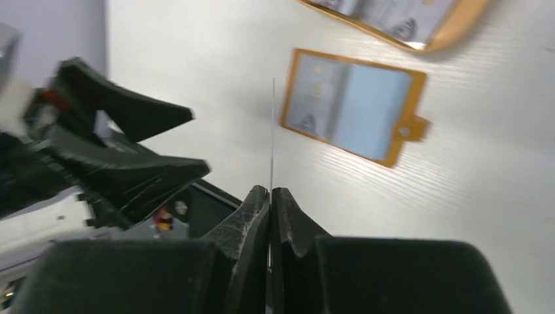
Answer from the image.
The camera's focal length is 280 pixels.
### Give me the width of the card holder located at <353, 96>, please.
about 10 cm

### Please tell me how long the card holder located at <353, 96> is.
about 17 cm

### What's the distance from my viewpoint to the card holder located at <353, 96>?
about 31 cm

